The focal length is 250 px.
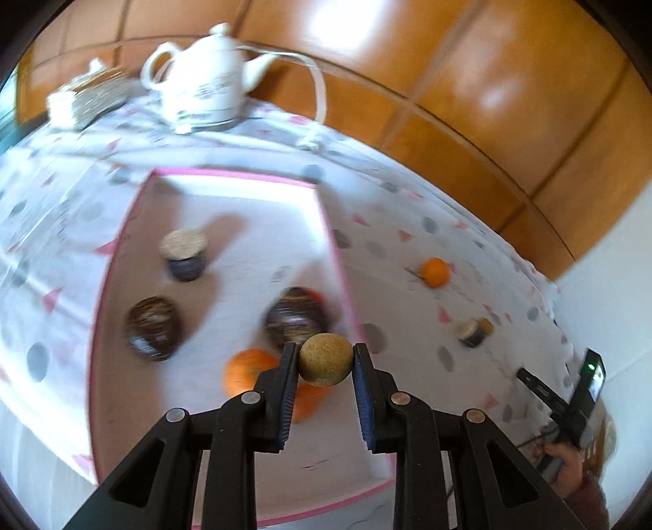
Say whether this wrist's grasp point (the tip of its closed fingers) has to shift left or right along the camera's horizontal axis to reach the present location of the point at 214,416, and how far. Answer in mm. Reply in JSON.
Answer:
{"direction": "left", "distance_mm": 36}

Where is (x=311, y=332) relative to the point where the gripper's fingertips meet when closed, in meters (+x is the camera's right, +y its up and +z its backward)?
(-0.007, 0.004, -0.027)

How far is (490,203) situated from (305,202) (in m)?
0.475

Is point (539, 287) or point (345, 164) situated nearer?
point (345, 164)

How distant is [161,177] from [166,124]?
0.207 metres

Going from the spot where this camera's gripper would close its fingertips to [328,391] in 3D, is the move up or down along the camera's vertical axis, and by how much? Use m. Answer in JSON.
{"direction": "down", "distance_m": 0.044}

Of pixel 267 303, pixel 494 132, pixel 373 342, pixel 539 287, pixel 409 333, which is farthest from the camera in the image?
pixel 539 287

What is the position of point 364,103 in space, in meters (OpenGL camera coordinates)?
(0.077, 0.343, -0.382)

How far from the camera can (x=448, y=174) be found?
0.458 m

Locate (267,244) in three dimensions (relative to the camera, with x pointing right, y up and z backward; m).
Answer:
(-0.053, 0.038, -0.230)

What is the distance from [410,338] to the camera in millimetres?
241

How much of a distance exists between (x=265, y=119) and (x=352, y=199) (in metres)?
0.256

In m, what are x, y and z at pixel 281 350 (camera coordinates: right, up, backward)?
(-0.029, -0.046, -0.166)

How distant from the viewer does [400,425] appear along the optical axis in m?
0.066

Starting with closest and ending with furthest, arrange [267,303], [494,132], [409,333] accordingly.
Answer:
[267,303], [409,333], [494,132]

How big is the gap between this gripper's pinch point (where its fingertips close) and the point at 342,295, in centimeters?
7.6

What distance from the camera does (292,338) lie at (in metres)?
0.156

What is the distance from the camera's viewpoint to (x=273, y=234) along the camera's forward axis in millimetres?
240

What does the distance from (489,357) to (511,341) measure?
4.03 inches

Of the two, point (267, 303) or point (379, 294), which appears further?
point (379, 294)

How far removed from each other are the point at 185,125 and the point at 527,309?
28.11 inches

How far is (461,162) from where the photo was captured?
428 mm

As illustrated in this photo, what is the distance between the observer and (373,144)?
1.461 feet

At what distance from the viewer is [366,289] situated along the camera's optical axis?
0.254 meters

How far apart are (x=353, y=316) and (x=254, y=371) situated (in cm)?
8.8

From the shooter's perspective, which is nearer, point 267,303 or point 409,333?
point 267,303

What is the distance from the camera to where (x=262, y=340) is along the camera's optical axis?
0.581 ft
